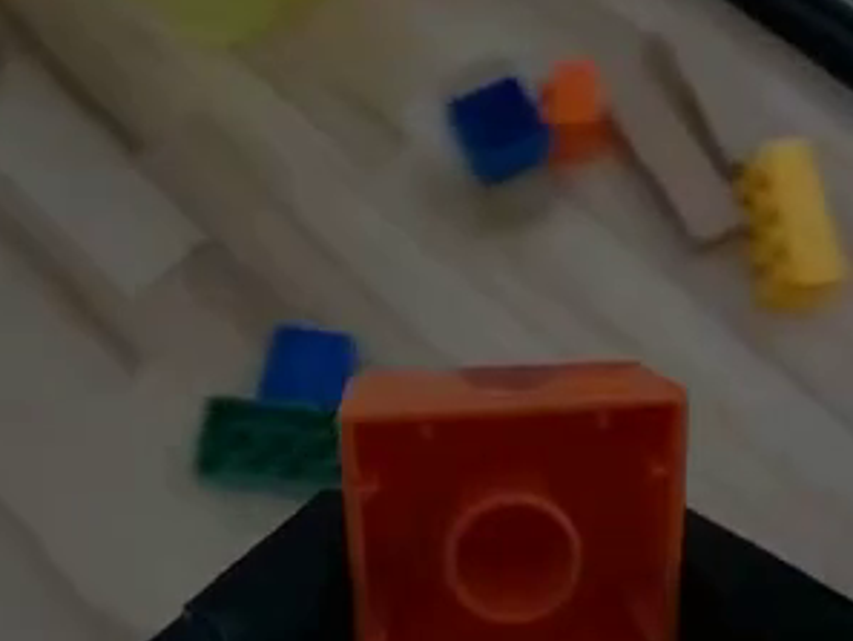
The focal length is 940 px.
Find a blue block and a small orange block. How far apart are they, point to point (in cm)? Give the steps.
Blue block: pixel (311, 363), depth: about 36.6 cm
Small orange block: pixel (572, 102), depth: about 38.7 cm
Gap in the image plane: about 15.1 cm
Depth gap = 38.7 - 36.6 = 2.1 cm
Distance = sqrt(gap in the image plane^2 + depth gap^2) = sqrt(15.1^2 + 2.1^2) = 15.2 cm
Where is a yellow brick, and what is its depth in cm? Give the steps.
Position in the image: (796, 260)
Edges: (774, 142), (806, 305)
Apparent span = sqrt((806 - 774)^2 + (305 - 142)^2) = 166 px
Real span: about 6.8 cm
Depth = focal length * real span / apparent span = 940 * 6.8 / 166 = 38.5 cm
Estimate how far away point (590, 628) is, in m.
0.085
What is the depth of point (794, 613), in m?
0.075
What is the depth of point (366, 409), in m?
0.081
